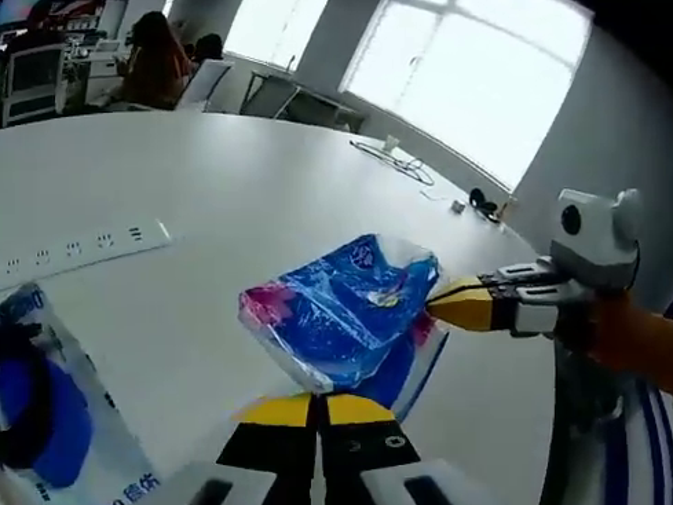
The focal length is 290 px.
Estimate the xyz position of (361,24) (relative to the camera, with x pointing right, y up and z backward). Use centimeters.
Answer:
(26.8, 213.9, -209.1)

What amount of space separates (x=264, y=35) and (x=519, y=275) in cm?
398.9

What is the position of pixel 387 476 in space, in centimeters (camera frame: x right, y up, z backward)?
(1.3, -5.3, -5.3)

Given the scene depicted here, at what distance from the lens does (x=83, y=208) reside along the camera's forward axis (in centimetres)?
27.4

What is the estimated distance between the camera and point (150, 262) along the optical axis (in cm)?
27.1

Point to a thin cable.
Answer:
(394, 164)

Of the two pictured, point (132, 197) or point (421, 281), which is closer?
point (421, 281)

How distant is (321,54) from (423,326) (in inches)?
118.75

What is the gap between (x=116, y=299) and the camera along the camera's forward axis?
0.705 ft

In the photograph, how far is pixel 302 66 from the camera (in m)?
2.569

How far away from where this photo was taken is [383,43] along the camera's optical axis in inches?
83.19

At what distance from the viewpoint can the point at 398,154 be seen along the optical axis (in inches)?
60.16

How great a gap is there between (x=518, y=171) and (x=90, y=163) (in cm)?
229.3

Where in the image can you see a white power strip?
(63, 256)

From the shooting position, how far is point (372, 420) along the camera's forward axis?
8.4 centimetres

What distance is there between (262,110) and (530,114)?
1.825 metres

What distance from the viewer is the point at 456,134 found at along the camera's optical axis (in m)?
2.000

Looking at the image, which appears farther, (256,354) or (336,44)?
(336,44)

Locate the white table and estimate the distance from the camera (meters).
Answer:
(215, 171), 0.498 meters

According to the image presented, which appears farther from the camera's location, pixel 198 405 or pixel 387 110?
pixel 387 110

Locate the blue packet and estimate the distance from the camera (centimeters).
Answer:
(346, 308), 15.1 centimeters
